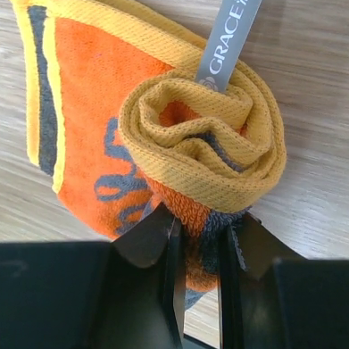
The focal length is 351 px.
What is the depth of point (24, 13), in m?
0.16
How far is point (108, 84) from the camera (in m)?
0.15
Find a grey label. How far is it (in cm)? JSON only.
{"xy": [241, 6], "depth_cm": 11.6}
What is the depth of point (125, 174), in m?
0.17
